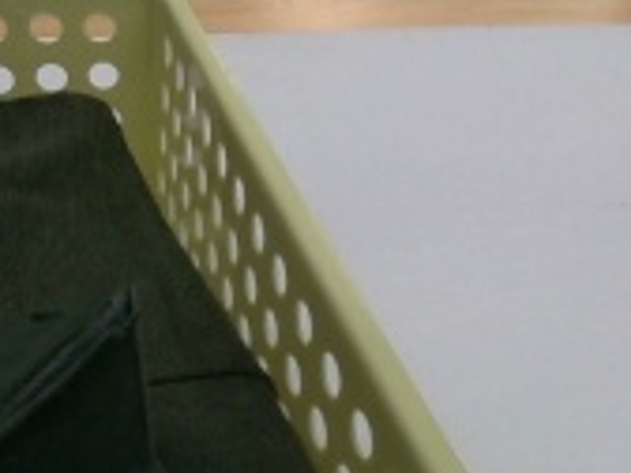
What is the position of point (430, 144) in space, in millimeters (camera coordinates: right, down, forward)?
(52, -41, 362)

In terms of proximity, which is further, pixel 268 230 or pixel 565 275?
pixel 565 275

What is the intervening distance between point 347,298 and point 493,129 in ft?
0.816

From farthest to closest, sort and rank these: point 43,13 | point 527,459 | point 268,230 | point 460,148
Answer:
1. point 460,148
2. point 43,13
3. point 527,459
4. point 268,230

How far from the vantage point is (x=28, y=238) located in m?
0.201

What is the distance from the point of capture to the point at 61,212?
212 mm

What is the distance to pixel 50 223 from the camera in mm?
207

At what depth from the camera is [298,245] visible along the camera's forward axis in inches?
6.55

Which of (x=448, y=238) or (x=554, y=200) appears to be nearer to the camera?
(x=448, y=238)

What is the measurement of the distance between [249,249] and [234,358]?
0.092ft

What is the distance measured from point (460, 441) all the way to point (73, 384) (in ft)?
0.561

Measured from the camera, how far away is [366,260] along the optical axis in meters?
0.295

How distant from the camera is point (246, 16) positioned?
49.2cm

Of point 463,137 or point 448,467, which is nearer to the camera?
point 448,467

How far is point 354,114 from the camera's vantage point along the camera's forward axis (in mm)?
377

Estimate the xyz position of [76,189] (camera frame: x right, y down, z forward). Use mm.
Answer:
(-60, -12, 219)

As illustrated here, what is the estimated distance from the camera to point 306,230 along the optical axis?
0.167m

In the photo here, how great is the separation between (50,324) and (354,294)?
0.075 metres

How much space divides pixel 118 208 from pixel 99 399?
0.137 metres

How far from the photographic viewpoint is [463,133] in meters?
0.374

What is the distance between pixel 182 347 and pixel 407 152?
20.1 cm

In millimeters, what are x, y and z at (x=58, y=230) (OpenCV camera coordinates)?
(-61, -1, 206)

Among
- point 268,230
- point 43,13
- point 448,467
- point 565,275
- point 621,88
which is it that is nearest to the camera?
point 448,467
